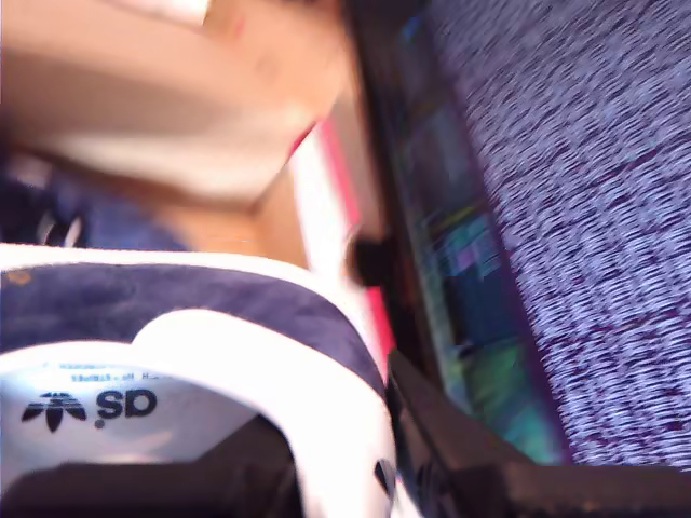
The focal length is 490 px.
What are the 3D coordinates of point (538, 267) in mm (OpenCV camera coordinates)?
(93, 4, 246)

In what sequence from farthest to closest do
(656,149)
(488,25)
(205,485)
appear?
(488,25) → (656,149) → (205,485)

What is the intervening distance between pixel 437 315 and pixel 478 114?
121 millimetres

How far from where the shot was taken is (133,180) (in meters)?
0.337

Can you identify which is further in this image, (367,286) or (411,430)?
(367,286)

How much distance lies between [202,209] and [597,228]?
0.265 metres

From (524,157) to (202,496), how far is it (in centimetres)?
25.0

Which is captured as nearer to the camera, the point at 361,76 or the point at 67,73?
the point at 67,73

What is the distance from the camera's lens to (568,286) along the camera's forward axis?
234 mm

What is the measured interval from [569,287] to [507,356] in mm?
46

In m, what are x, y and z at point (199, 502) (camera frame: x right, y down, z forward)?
(-0.016, 0.026, 0.052)

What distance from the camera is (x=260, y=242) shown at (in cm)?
37.2

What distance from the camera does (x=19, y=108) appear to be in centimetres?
27.1

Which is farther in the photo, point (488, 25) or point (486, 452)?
point (488, 25)

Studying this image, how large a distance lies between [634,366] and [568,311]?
36mm

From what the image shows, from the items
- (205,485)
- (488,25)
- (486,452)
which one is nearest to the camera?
(205,485)

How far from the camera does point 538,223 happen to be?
0.251 m

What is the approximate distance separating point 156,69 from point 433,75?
171mm

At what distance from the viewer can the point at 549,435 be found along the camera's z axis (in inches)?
8.94

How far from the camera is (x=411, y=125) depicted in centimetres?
33.0

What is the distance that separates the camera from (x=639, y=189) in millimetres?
219

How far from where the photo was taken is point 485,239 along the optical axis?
10.70 inches

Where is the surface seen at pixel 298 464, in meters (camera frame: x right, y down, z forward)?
(-0.009, 0.033, 0.080)
